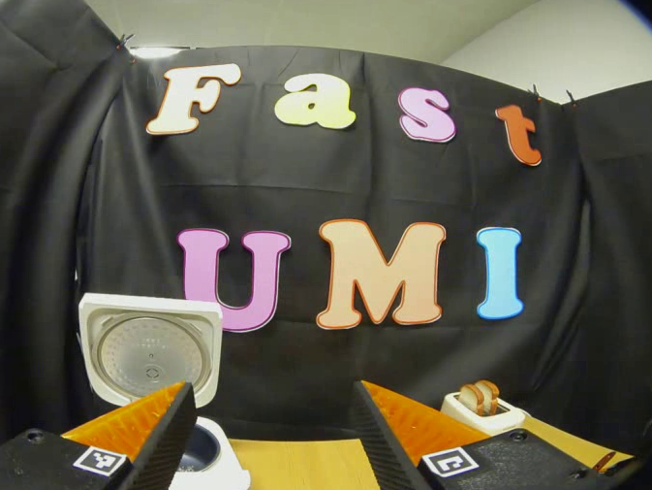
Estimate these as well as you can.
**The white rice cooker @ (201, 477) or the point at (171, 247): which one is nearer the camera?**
The white rice cooker @ (201, 477), it seems.

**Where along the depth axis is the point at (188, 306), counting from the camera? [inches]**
16.8 in, roughly.

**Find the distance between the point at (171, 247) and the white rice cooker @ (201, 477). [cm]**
roughly 63.1 cm

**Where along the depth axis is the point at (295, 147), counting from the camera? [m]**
Maybe 0.782 m.

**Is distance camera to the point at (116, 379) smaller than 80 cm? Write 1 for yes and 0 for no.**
1

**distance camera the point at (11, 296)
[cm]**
Approximately 37.6 cm.

